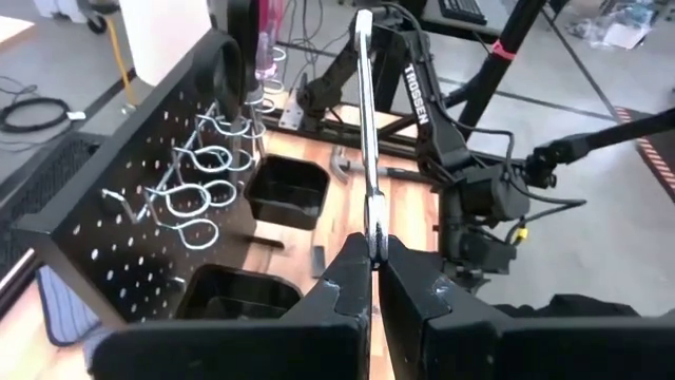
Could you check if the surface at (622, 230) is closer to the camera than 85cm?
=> No
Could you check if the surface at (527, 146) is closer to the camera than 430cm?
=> Yes
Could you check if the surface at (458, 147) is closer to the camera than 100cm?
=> Yes
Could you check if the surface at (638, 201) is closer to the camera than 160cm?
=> No
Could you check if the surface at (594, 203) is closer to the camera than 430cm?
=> Yes
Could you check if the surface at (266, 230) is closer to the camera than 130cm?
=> Yes
